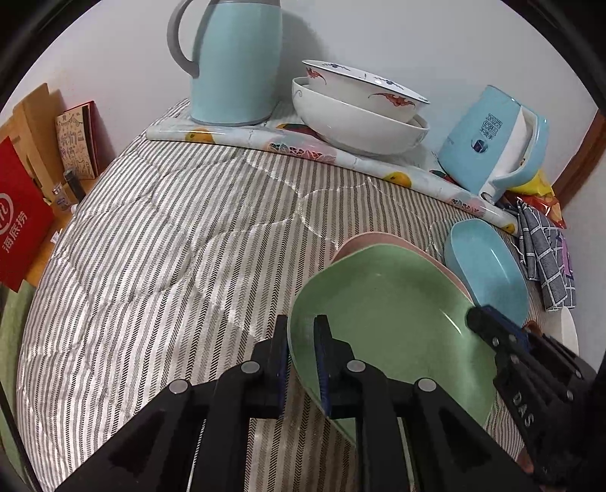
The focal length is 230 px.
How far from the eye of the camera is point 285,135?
0.24 meters

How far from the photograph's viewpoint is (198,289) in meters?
0.16

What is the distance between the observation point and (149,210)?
0.601 ft

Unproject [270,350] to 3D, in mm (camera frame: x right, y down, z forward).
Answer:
(-12, 35, 89)

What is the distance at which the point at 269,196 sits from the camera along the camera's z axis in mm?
214

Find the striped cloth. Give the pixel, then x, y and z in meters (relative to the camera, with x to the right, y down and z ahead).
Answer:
(152,265), at (-0.116, 0.002, 0.157)

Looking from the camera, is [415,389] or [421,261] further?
[421,261]

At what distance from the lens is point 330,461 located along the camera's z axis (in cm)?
11.0

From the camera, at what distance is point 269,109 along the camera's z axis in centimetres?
28.7

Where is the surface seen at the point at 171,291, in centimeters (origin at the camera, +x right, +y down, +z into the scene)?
(-9.3, 2.1, 15.1)

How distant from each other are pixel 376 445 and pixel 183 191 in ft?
0.77

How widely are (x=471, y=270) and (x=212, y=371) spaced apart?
10.62 inches

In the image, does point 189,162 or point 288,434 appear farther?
point 189,162

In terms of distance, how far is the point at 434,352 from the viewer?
0.14m

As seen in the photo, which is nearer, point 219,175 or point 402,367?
point 402,367

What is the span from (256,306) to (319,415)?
3.40 inches

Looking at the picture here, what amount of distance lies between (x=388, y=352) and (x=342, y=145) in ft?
0.74

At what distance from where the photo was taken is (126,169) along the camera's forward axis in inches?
8.02
